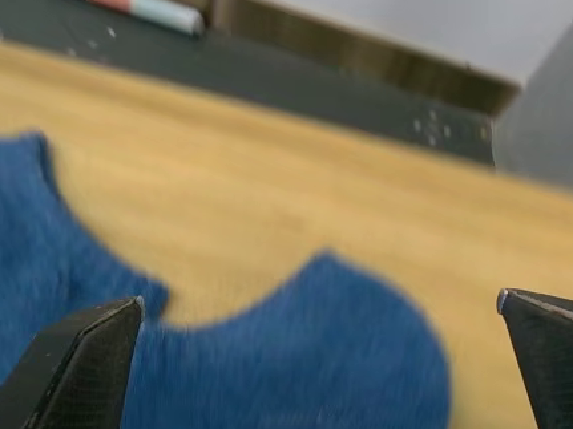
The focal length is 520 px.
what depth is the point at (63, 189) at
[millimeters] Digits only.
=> 191
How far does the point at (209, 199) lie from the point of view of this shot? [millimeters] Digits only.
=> 206
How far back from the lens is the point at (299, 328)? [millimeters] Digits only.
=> 171
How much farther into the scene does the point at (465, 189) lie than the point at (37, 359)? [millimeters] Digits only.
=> 153
